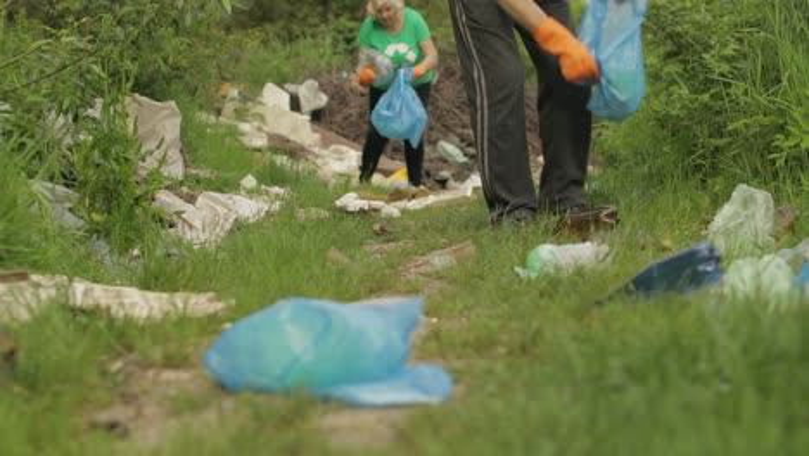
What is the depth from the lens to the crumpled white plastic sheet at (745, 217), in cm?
961.7
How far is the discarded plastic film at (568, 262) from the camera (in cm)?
850.8
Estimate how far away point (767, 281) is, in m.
7.08
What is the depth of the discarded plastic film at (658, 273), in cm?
726.6
